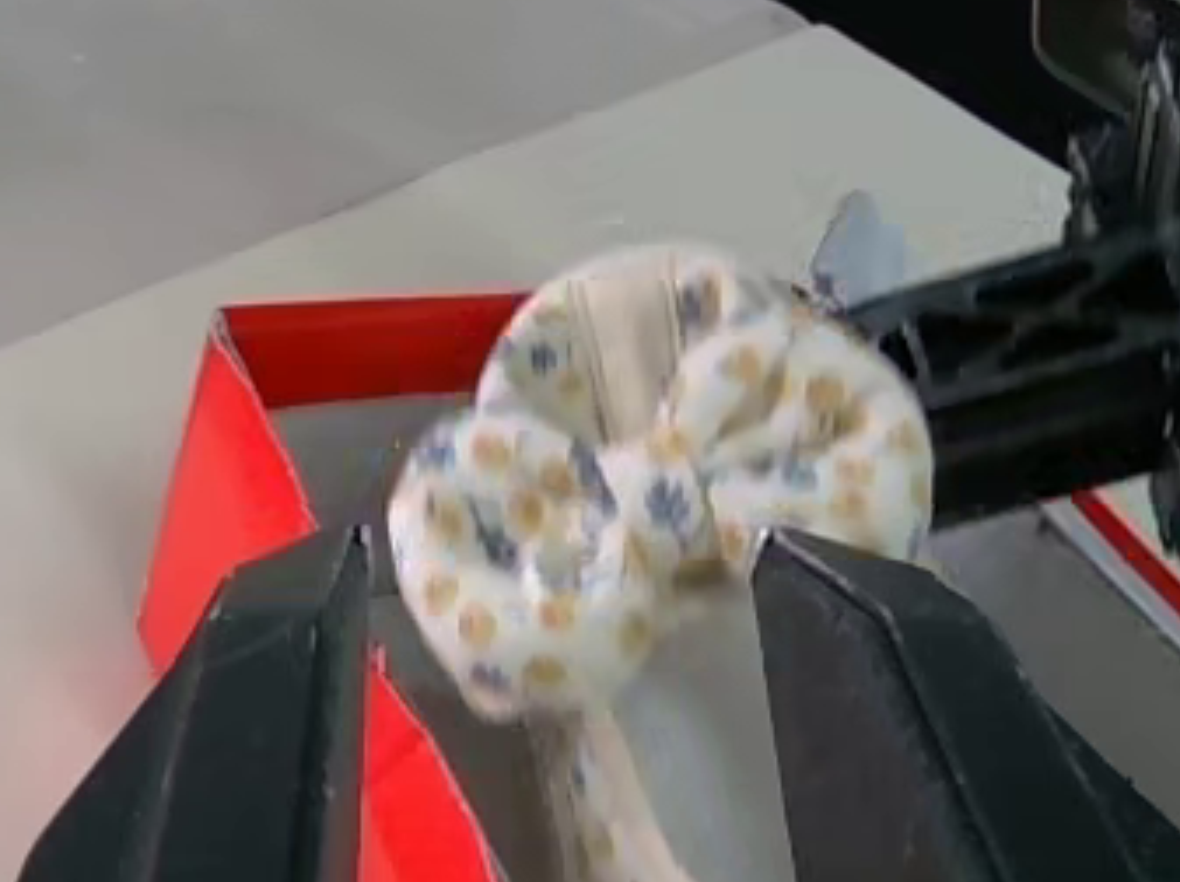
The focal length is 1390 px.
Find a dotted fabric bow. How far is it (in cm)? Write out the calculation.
Pixel: (561, 540)
Opposite edges: (399, 578), (872, 350)
Span in pixels = √((872 - 399)² + (578 - 350)²) = 525 px
Real span ≈ 6.4 cm
Depth = focal length × real span / span in pixels = 1390 × 6.4 / 525 = 16.9 cm
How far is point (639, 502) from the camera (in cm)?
16.6
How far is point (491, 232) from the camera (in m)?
0.45
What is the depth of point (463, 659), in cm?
16.7
